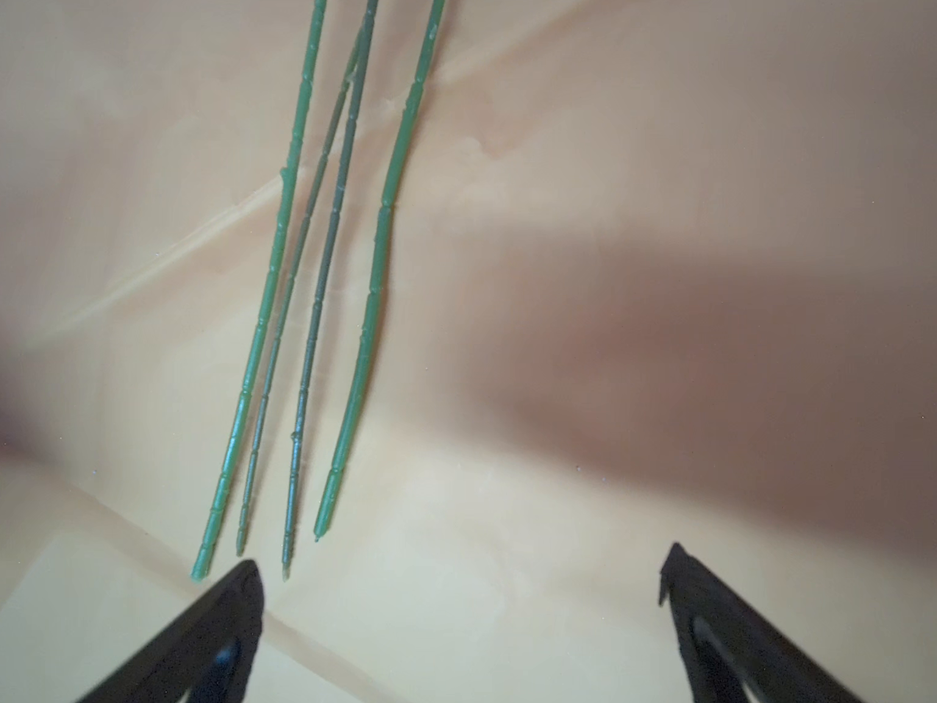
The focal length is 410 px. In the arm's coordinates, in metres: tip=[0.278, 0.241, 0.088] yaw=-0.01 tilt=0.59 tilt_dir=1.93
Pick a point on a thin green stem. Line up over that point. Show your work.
Thin green stem: pixel (334, 230)
Spot straight below the gripper: (503, 495)
Offset right in the picture: about -0.076 m
Offset up in the picture: about 0.108 m
Picture right, in the arm's axes = (cos(yaw), sin(yaw)) = (cos(-0.01), sin(-0.01)) = (1.000, -0.010)
Picture up, in the arm's axes = (-sin(yaw), cos(yaw)) = (0.010, 1.000)
Move = offset right * picture right + offset up * picture up = -0.076 * (1.000, -0.010) + 0.108 * (0.010, 1.000) = (-0.075, 0.109) m
Target = tip + move = (0.278, 0.241) + (-0.075, 0.109) = (0.203, 0.350) m
Distance to move = sqrt((-0.075)^2 + 0.109^2) = 0.132 m
Lined up before the move (within 0.02 m)? 0.132 >= 0.02, so no
